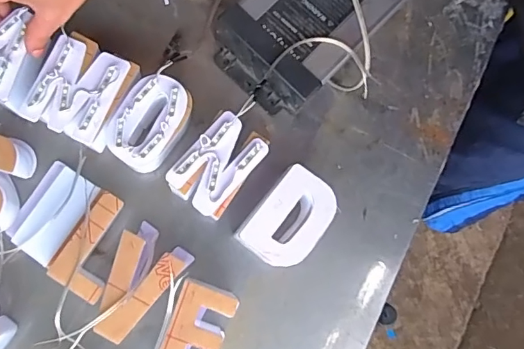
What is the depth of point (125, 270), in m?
0.390
